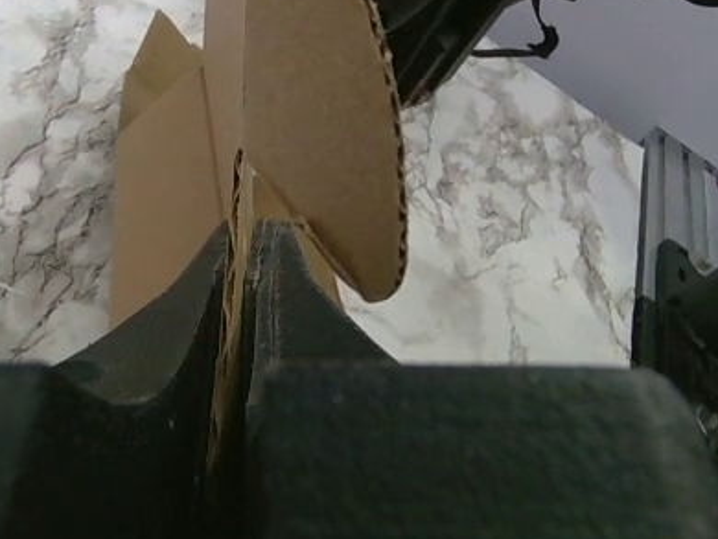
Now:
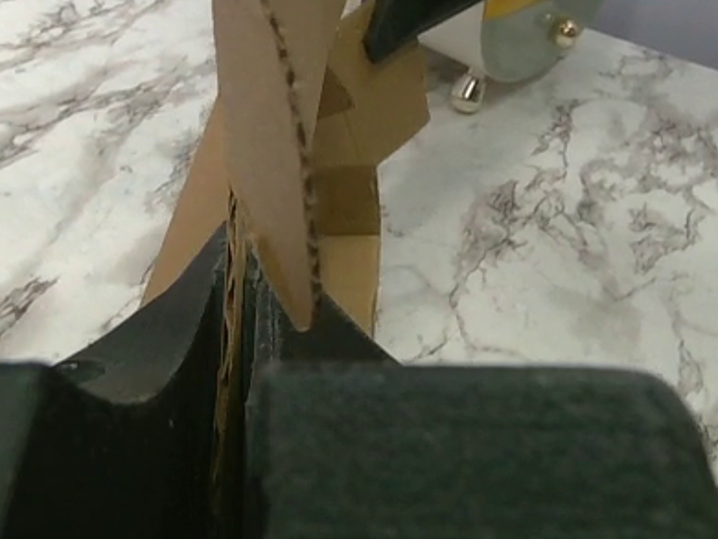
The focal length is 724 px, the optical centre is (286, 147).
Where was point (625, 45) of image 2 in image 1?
hidden
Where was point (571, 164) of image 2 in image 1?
[434, 141]
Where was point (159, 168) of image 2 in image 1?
[29, 47]
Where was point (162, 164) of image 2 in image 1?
[34, 43]
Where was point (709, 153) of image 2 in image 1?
[541, 157]
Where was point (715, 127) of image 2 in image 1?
[546, 135]
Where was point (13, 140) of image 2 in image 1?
out of view
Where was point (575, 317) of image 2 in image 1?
[431, 290]
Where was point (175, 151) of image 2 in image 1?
[50, 32]
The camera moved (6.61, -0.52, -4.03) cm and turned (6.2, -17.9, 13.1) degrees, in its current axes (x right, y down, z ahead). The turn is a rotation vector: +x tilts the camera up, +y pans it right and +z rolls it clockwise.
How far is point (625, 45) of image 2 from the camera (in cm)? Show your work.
Same point in image 1: hidden, so can't triangulate
Estimated depth: about 69.1 cm
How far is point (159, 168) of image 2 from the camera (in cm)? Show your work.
Same point in image 1: (29, 47)
Lens distortion: small
Without the rotation = (29, 47) rotated by (-6.2, 17.9, -13.1) degrees = (258, 161)
Shift in x = 258 - 159 = 99 px
Pixels from centre = 258 - 286 = -28 px
Depth = (focal length * move right - pixels from centre * move ahead) / shift = (724 * 6.61 - (-28) * (-4.03)) / 99 = (4785.64 - 112.84) / 99 = 4672.8 / 99 = 47.2 cm
